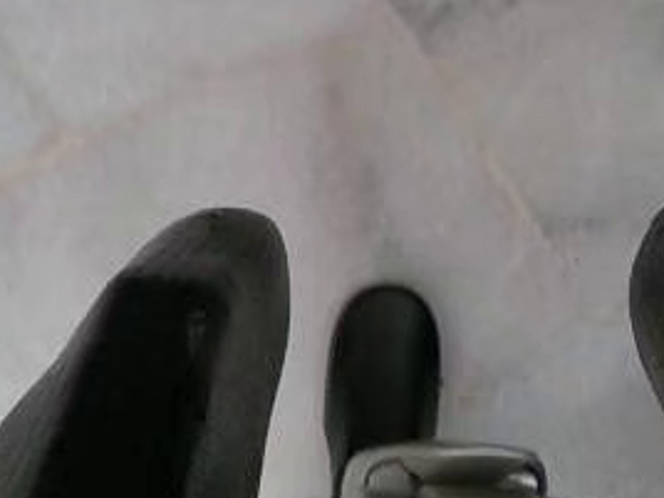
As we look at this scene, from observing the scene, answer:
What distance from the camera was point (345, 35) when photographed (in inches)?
26.57

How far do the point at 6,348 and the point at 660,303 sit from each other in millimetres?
641

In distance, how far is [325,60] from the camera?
67.6cm

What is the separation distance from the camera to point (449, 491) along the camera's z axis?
1.059 feet

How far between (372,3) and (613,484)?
0.358 meters

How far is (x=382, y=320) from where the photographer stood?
650 mm

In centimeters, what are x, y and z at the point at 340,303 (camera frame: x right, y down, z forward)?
(0.6, 3.6, 67.7)

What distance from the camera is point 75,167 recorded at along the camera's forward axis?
2.251ft

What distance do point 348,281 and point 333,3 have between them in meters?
0.187

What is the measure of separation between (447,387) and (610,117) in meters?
0.211

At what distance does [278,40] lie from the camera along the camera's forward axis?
67.8 cm

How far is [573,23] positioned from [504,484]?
42.1 cm

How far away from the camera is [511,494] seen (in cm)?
32.0

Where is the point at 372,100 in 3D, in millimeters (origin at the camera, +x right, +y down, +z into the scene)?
(28, -100, 674)

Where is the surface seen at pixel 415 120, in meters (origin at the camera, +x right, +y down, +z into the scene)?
(0.056, -0.086, 0.673)

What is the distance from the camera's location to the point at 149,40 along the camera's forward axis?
683mm

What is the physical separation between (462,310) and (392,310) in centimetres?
5.0

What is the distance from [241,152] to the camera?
68.0cm
